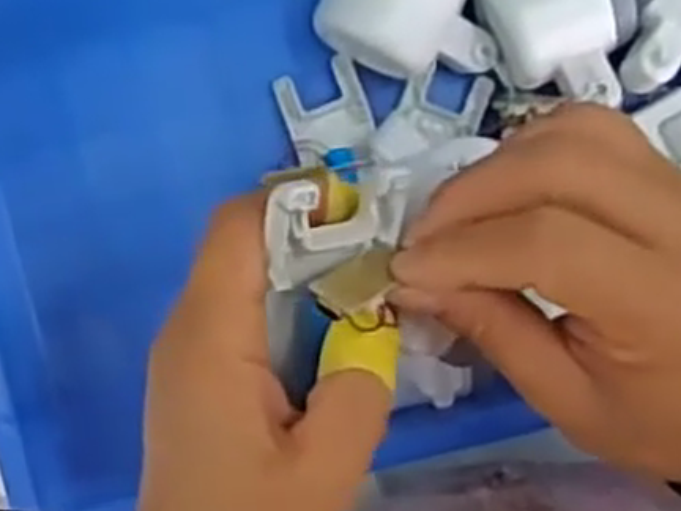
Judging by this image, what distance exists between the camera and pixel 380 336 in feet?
1.034

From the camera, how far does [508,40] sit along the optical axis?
1.790 feet

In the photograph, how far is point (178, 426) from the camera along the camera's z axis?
31.8 centimetres

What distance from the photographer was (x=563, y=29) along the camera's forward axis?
0.538 m

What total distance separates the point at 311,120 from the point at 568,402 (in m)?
0.266

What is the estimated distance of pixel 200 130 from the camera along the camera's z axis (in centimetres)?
58.7

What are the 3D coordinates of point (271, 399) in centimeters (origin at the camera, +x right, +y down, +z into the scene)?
(-1.8, 3.9, 30.8)

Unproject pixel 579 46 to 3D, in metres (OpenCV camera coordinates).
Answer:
(0.102, -0.089, 0.539)

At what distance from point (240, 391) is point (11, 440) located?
230 millimetres

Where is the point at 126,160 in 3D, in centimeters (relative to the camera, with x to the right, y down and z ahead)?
(-11.0, -4.9, 59.4)

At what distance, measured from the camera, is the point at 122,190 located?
59.5 centimetres

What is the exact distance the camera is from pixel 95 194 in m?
0.595

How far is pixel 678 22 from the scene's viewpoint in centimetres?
54.6

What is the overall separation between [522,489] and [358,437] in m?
0.224

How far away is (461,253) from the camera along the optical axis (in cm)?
31.0

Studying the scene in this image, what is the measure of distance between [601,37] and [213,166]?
189 millimetres
